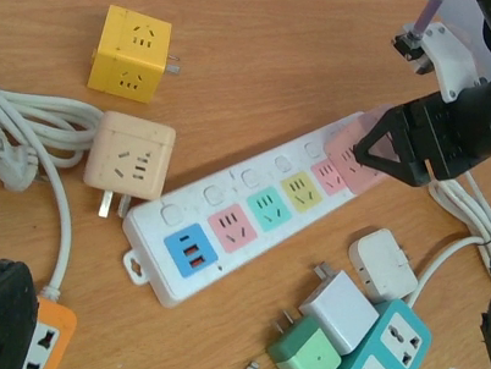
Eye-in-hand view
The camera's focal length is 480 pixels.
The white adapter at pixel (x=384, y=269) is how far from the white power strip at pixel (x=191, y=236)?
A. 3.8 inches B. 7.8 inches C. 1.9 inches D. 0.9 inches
B.
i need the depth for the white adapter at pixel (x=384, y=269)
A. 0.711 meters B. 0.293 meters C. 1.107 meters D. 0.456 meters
D.
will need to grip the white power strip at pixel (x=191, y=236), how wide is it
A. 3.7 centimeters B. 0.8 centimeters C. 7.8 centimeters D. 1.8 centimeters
C.
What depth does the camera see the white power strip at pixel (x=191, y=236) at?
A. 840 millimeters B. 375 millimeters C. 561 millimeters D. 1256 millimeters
B.
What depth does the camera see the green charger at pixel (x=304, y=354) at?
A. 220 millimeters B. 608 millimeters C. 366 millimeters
C.
